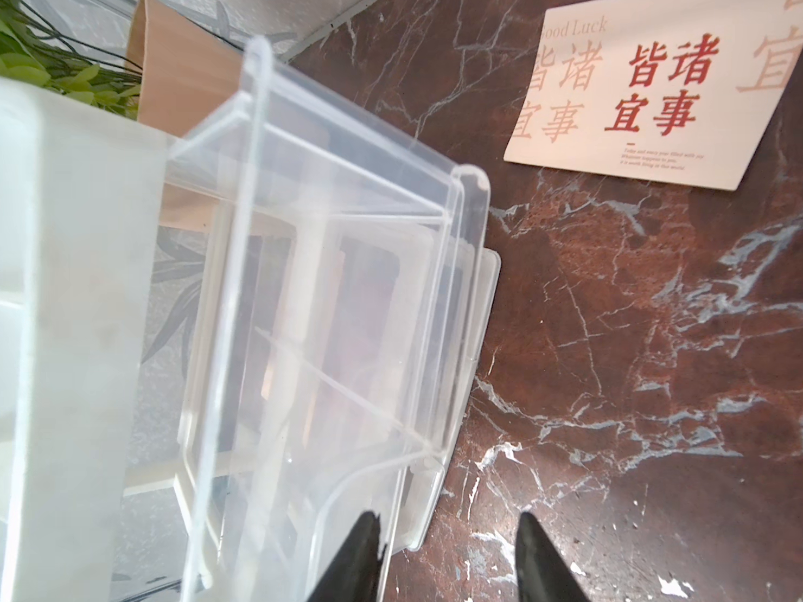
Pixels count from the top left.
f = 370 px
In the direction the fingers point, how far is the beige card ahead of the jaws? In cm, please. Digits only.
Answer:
17.7
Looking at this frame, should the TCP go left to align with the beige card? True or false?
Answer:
False.
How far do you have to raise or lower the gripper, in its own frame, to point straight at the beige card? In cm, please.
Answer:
up: 11.2
